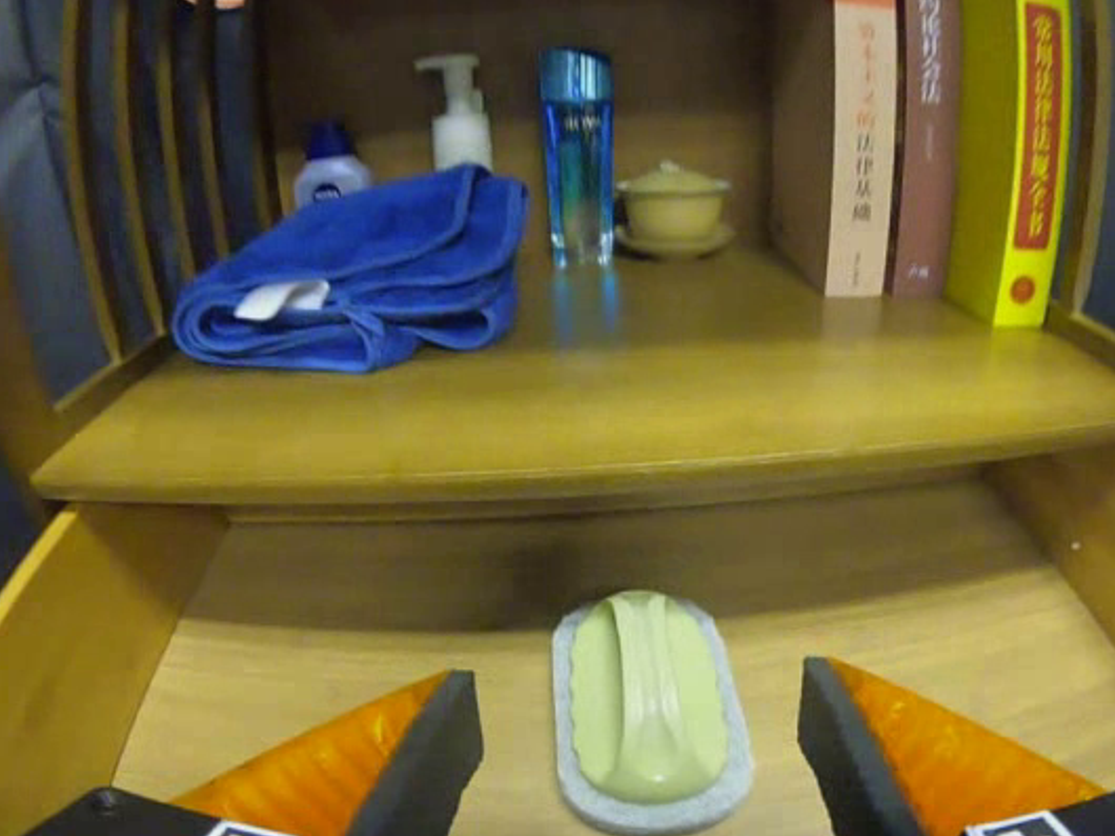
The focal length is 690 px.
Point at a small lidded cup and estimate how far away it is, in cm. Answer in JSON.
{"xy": [674, 207], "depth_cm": 46.1}
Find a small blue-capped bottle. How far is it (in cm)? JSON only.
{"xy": [329, 167], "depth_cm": 45.8}
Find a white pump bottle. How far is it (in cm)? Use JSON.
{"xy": [459, 114], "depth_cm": 46.1}
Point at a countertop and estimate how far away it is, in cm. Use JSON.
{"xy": [615, 415], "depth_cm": 27.3}
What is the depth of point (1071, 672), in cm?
26.3
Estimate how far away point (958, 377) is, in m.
0.300
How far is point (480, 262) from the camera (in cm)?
34.0
